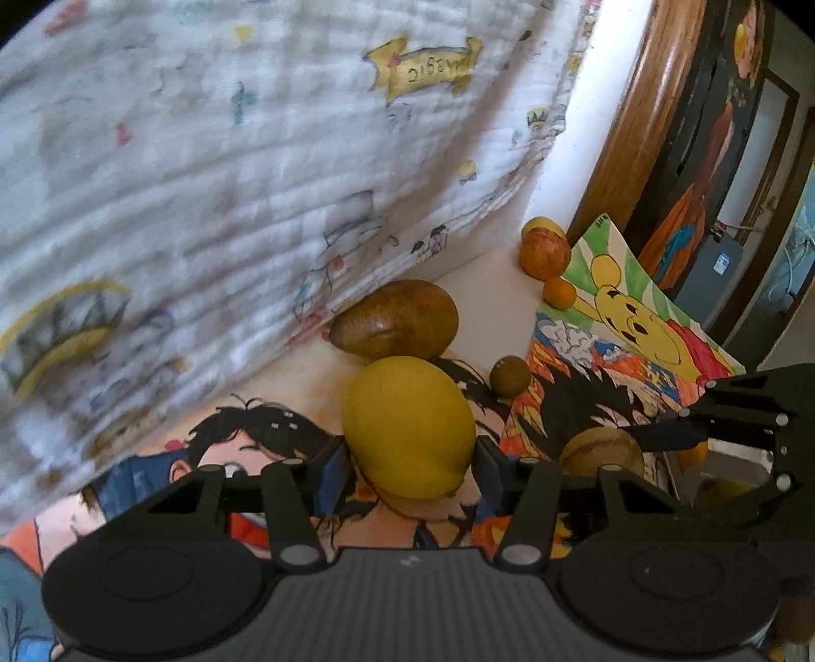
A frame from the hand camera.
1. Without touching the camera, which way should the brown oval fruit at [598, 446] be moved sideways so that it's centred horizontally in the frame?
left
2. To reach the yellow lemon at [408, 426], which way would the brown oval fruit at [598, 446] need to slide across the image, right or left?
left
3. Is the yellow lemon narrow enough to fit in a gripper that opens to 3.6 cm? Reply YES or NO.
NO.
